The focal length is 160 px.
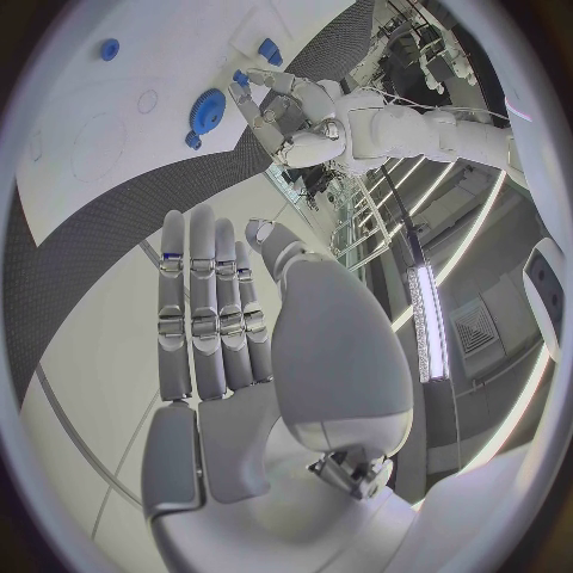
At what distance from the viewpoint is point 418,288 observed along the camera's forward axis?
18.99 inches

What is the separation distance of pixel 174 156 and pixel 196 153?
0.051m

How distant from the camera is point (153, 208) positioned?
0.734 feet

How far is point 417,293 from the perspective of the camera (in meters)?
0.481

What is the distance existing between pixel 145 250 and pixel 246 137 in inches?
35.34

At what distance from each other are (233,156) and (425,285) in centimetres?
73.4

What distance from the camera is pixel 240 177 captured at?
504mm

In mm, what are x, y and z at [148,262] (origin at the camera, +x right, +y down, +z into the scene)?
(-839, -121, 810)

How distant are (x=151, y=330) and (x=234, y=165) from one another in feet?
3.046

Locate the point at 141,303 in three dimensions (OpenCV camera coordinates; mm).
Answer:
(-851, 88, 760)

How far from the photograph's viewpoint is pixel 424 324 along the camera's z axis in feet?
1.418

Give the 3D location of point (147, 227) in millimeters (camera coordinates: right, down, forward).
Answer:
(-260, -91, 241)

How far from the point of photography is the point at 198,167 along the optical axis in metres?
0.267

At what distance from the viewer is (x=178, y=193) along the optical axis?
10.56 inches

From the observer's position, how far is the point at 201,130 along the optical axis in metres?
0.171

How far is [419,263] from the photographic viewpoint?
50.0 centimetres
